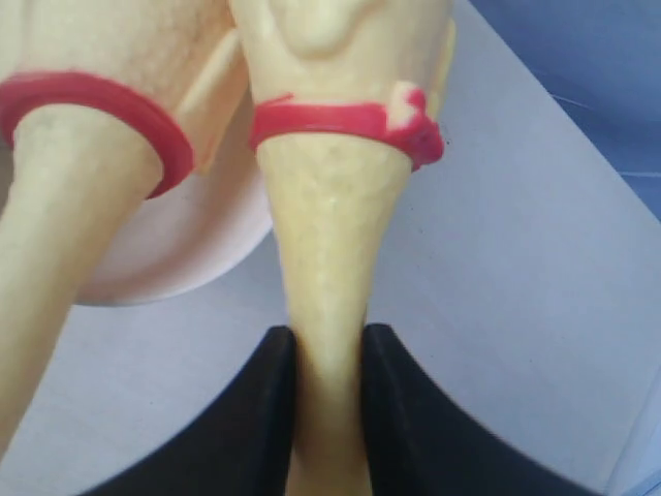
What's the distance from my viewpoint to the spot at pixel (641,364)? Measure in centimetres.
Roughly 51.9 centimetres from the viewpoint.
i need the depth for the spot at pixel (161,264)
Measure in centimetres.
The camera is 18.2 centimetres from the spot at pixel (161,264).
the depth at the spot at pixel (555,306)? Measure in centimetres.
The camera is 45.3 centimetres from the spot at pixel (555,306).
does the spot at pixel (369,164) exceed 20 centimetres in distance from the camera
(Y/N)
N
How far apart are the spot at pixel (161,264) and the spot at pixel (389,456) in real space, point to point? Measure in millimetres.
Just about 124 millimetres.
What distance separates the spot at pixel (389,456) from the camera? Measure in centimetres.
Its depth is about 8.3 centimetres.
